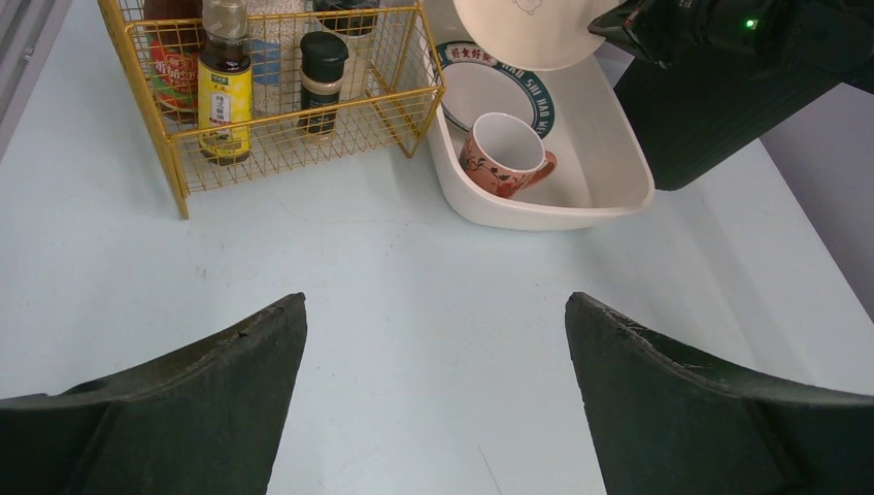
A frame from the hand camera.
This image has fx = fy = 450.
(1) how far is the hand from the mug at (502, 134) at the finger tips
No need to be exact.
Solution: Approximately 0.37 m.
